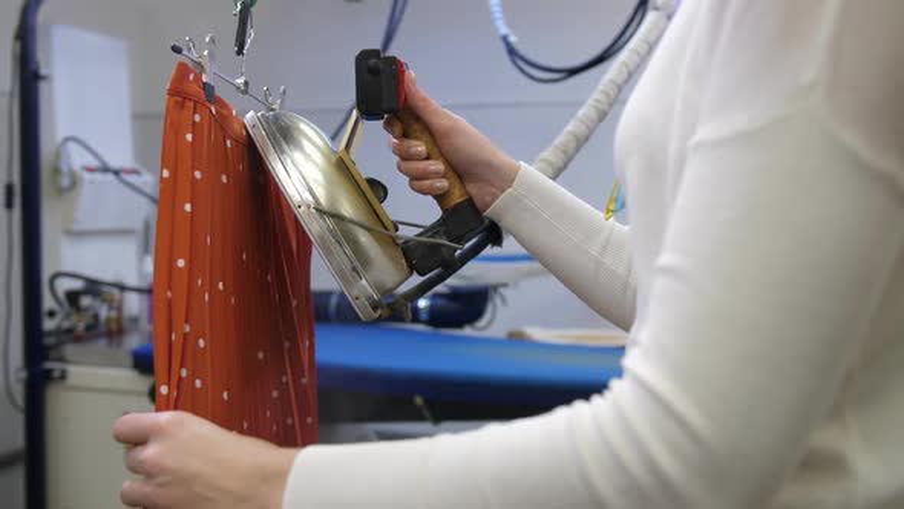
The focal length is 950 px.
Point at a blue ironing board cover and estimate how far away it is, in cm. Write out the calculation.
Pixel: (451, 365)
Opposite edges: (134, 351), (616, 374)
Apparent span = sqrt((616 - 134)^2 + (374 - 351)^2) = 483 px
Real span ≈ 86.0 cm
Depth = focal length * real span / apparent span = 950 * 86.0 / 483 = 169.2 cm
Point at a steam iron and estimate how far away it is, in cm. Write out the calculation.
Pixel: (359, 200)
Opposite edges: (282, 111), (429, 288)
Apparent span = sqrt((429 - 282)^2 + (288 - 111)^2) = 230 px
Real span ≈ 22.6 cm
Depth = focal length * real span / apparent span = 950 * 22.6 / 230 = 93.3 cm
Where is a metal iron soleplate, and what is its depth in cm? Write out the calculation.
Pixel: (336, 195)
Opposite edges: (268, 112), (383, 310)
Apparent span = sqrt((383 - 268)^2 + (310 - 112)^2) = 229 px
Real span ≈ 21.9 cm
Depth = focal length * real span / apparent span = 950 * 21.9 / 229 = 90.9 cm
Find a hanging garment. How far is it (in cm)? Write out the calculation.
Pixel: (230, 278)
Opposite edges: (184, 63), (261, 437)
Apparent span = sqrt((261 - 184)^2 + (437 - 63)^2) = 382 px
Real span ≈ 36.7 cm
Depth = focal length * real span / apparent span = 950 * 36.7 / 382 = 91.3 cm
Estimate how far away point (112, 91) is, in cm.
230.1
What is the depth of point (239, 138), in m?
0.93
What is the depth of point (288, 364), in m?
1.05
